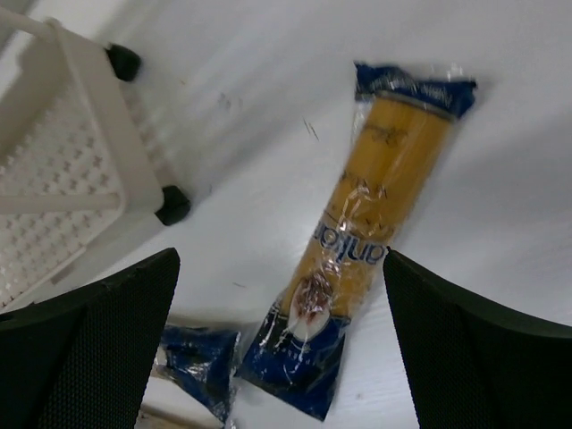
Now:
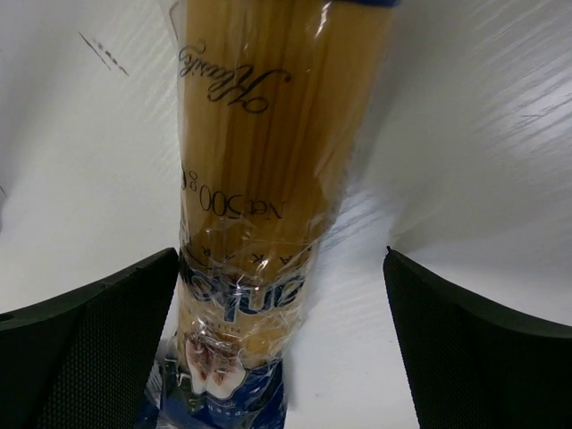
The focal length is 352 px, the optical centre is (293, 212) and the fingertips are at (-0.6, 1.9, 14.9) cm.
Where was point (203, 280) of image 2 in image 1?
[332, 232]
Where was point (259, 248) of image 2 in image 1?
[371, 214]
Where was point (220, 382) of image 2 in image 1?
[308, 322]
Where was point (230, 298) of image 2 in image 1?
[345, 244]
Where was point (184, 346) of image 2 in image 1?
[294, 291]
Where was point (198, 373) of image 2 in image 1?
[296, 313]
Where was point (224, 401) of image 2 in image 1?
[304, 343]
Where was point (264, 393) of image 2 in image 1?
[328, 357]
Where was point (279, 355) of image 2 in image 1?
[350, 318]
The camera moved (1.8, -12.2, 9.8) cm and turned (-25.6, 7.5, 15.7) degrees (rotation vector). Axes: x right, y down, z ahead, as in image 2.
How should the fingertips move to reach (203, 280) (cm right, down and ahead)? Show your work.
In image 1: (332, 232)
Lens distortion: small
Without the rotation = (332, 232) rotated by (25.6, -7.5, -15.7) degrees = (268, 64)
Disparity in y = 64 − 280 = -216 px
Pixels from centre = 64 − 212 = -148 px
Depth = (focal length × move down − pixels from centre × move ahead) / disparity = (352 × (-12.2) − (-148) × 9.8) / (-216) = (-4294.4 − (-1450.4)) / (-216) = -2844 / (-216) = 13.2 cm
Right of the camera = (x − centre x) × depth / focal length = (203 − 293) × 13.2 / 352 = -3.4 cm
Down from the camera = (y − centre y) × depth / focal length = (280 − 212) × 13.2 / 352 = 2.5 cm
Offset = (right, down, depth) − fingertips = (-3.4, 2.5, 13.2) − (-0.6, 1.9, 14.9) = (-2.8, 0.6, -1.7) cm
Is that point where the fingertips would close? maybe
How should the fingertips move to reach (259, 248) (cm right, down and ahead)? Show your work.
In image 1: (371, 214)
Lens distortion: small
Without the rotation = (371, 214) rotated by (25.6, -7.5, -15.7) degrees = (304, 32)
Disparity in y = 32 − 248 = -216 px
Pixels from centre = 32 − 212 = -180 px
Depth = (focal length × move down − pixels from centre × move ahead) / disparity = (352 × (-12.2) − (-180) × 9.8) / (-216) = (-4294.4 − (-1764)) / (-216) = -2530.4 / (-216) = 11.7 cm
Right of the camera = (x − centre x) × depth / focal length = (259 − 293) × 11.7 / 352 = -1.1 cm
Down from the camera = (y − centre y) × depth / focal length = (248 − 212) × 11.7 / 352 = 1.2 cm
Offset = (right, down, depth) − fingertips = (-1.1, 1.2, 11.7) − (-0.6, 1.9, 14.9) = (-0.5, -0.7, -3.2) cm
Is that point where the fingertips would close? no
